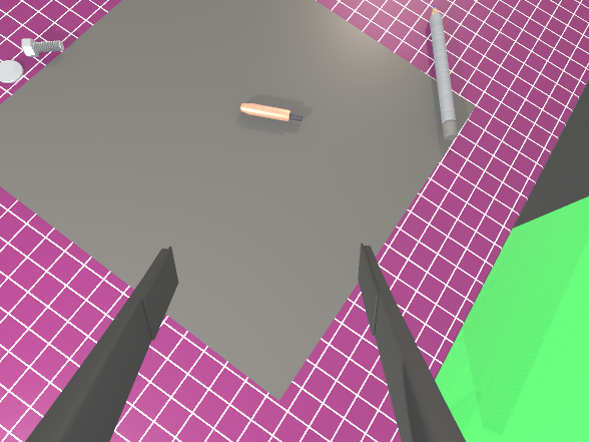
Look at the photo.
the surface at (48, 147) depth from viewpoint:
30.4 centimetres
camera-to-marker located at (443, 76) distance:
34.3 centimetres
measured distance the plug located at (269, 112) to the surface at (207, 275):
14.1 centimetres
